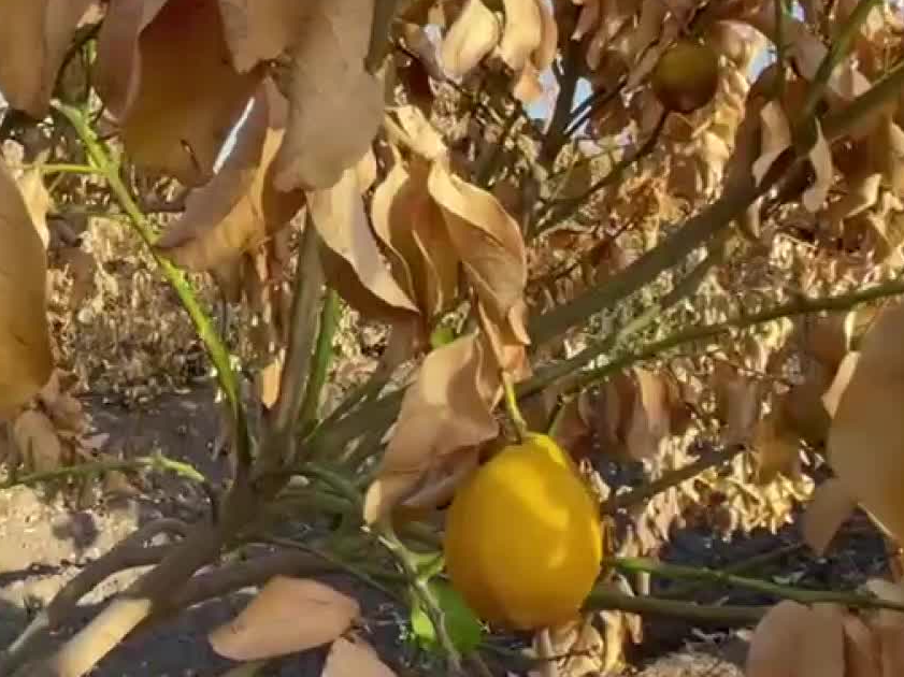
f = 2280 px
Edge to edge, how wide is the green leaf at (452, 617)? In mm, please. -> 22 mm
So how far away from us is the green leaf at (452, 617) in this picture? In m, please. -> 0.793 m
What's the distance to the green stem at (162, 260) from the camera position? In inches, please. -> 32.7 in
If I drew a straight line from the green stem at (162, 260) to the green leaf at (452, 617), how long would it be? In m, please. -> 0.165 m
